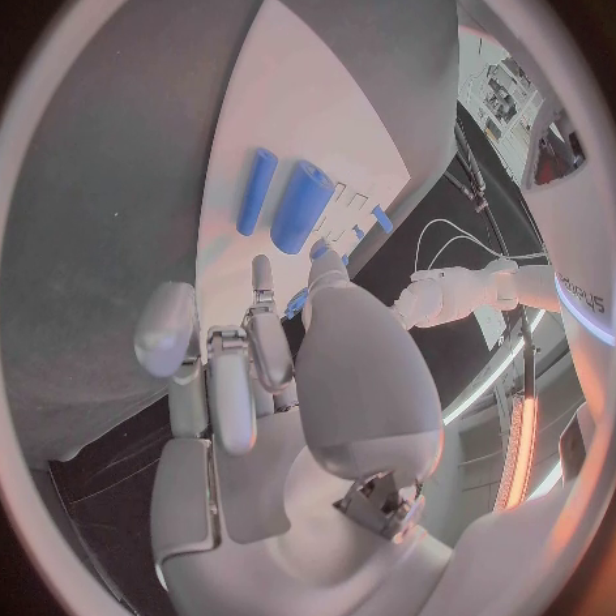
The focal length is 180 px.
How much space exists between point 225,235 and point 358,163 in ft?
0.480

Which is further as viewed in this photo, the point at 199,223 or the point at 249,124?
the point at 199,223

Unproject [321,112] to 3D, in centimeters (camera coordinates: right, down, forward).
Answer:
(1.0, -10.5, 9.0)

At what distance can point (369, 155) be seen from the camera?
16.0cm

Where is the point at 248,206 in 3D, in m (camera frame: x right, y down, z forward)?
(-0.038, -0.052, 0.102)

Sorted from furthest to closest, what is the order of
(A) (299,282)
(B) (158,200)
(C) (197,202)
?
(A) (299,282)
(C) (197,202)
(B) (158,200)

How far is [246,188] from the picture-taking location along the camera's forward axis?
9.8 centimetres

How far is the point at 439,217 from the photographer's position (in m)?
0.590

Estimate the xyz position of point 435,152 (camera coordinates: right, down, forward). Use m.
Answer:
(0.287, -0.278, 0.274)

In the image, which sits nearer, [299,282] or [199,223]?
[199,223]

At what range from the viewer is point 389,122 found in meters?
0.133

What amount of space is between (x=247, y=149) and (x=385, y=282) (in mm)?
823

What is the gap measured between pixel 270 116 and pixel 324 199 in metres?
0.057

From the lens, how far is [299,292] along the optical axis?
381 millimetres

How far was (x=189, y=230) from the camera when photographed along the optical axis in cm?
9.9

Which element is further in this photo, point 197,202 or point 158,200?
point 197,202

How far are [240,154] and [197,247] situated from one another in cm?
6.3

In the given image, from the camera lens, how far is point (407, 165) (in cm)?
23.8

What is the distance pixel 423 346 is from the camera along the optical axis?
97.7 centimetres

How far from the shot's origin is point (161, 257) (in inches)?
3.71

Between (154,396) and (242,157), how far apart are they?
370mm

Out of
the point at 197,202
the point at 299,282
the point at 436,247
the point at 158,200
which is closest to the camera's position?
the point at 158,200

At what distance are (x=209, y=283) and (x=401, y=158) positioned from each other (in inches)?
11.48
